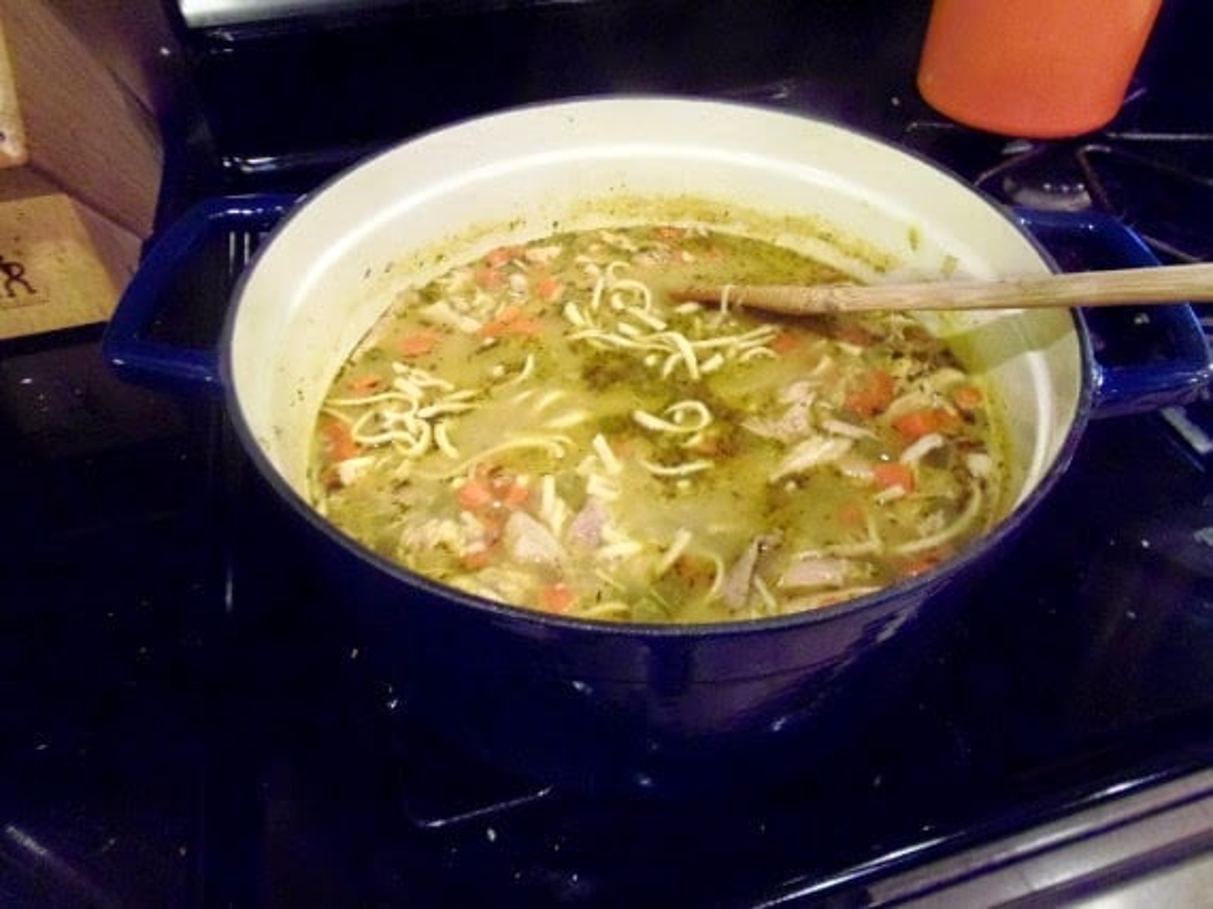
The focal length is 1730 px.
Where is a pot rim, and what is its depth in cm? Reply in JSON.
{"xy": [603, 624], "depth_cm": 44.8}
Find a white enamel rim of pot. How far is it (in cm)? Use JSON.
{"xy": [624, 188], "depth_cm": 67.5}
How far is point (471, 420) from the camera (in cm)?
63.3
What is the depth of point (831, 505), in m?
0.60
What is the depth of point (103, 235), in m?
0.64
